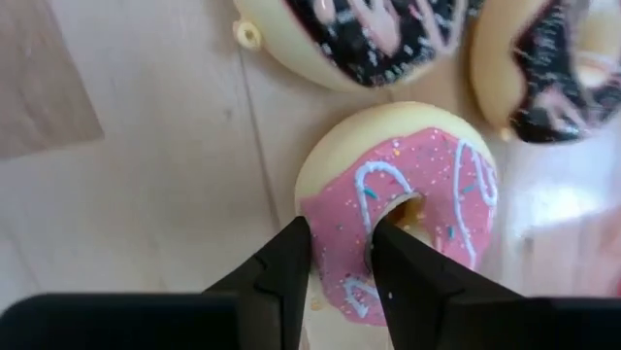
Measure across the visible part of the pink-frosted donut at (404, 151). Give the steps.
Real span ~ 6.9 cm
Edges: (313, 254), (486, 147)
Apparent span = sqrt((486 - 313)**2 + (254 - 147)**2) = 203 px
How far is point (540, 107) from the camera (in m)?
0.118
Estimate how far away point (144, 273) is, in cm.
10.6
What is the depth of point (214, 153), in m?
0.104
